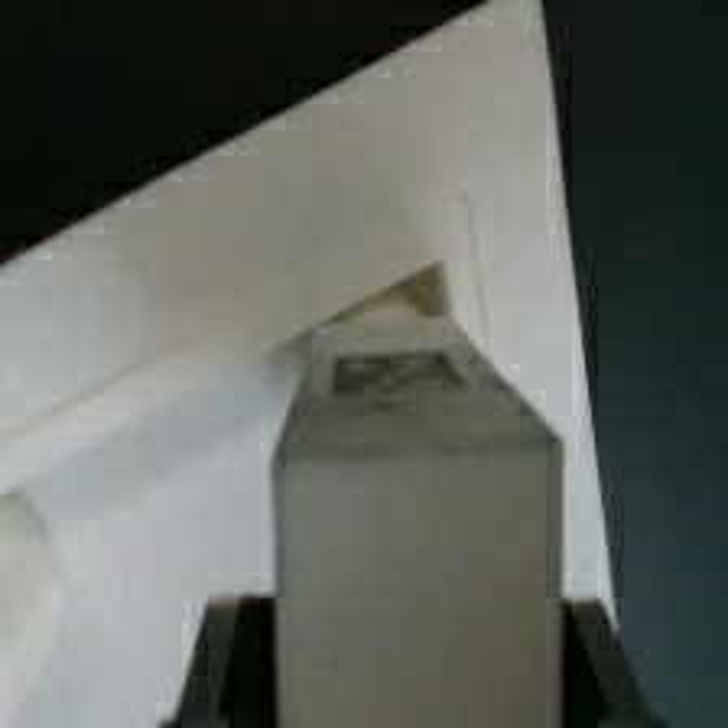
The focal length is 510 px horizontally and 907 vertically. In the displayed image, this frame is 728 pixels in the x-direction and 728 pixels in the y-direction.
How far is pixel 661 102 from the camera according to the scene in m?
0.135

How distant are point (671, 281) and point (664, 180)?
0.052 feet

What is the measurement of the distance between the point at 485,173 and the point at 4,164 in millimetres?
123

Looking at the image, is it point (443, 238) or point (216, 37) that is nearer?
point (443, 238)

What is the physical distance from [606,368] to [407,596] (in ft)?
0.349

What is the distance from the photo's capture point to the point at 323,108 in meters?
0.107

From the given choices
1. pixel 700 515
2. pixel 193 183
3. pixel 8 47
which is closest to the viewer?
pixel 193 183

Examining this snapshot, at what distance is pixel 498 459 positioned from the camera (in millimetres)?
60

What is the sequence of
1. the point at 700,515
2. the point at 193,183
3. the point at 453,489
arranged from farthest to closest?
the point at 700,515 > the point at 193,183 > the point at 453,489

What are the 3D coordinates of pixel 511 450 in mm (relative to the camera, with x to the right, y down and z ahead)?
(17, 6, 60)

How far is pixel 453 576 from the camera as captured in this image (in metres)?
0.061

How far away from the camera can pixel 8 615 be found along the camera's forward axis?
0.136m

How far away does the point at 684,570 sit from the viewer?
0.511ft

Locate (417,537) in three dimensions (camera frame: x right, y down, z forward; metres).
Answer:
(0.006, 0.012, 0.060)

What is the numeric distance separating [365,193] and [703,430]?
0.110 meters

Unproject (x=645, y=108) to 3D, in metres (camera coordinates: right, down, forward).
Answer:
(0.072, -0.037, 0.135)

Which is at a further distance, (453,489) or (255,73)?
(255,73)

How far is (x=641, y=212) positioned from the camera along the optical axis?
139mm

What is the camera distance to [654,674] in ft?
0.528

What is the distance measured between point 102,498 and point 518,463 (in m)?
0.126

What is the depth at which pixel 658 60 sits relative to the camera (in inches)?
5.25

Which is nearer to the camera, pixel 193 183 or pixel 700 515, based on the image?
pixel 193 183

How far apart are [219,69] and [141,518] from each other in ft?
0.241
